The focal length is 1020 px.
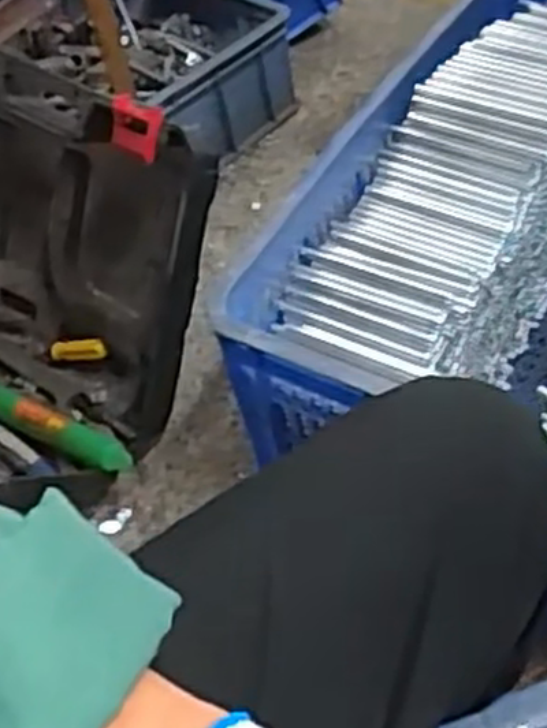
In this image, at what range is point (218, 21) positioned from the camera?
4.222 ft

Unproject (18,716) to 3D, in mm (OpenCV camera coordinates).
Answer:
(-68, 94, 294)

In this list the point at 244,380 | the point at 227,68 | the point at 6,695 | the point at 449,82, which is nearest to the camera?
the point at 6,695

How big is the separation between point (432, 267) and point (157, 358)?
273 mm

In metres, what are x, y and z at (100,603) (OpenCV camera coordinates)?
(-0.052, 0.073, 0.330)

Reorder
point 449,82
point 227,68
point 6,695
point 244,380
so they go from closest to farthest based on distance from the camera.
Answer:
1. point 6,695
2. point 244,380
3. point 449,82
4. point 227,68

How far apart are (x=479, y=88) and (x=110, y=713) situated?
78.0 cm

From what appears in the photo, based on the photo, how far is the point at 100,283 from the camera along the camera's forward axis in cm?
100.8

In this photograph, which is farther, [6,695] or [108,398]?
[108,398]

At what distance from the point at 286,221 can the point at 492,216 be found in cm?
18.9

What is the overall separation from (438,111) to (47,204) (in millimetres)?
393

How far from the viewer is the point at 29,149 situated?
1.040 meters

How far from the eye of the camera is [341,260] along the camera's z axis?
88.7 cm

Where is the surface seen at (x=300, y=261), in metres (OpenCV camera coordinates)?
(0.023, -0.089, 0.879)

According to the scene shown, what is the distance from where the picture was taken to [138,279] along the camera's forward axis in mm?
991

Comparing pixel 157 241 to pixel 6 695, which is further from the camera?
pixel 157 241

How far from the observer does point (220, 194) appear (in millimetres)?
1228

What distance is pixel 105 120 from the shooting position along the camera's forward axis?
0.906 metres

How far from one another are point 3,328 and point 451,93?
521 millimetres

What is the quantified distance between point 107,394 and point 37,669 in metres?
0.708

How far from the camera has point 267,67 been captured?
49.82 inches

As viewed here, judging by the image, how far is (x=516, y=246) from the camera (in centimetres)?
90.3

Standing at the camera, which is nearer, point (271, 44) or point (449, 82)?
point (449, 82)
